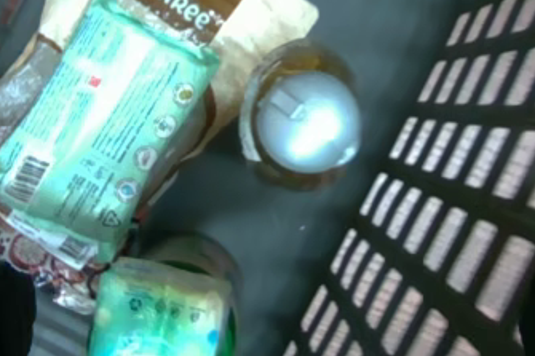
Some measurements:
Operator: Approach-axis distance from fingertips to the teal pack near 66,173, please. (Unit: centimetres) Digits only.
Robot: 15
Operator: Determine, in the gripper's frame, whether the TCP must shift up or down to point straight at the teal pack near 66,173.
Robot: down
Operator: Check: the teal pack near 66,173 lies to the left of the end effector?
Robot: yes
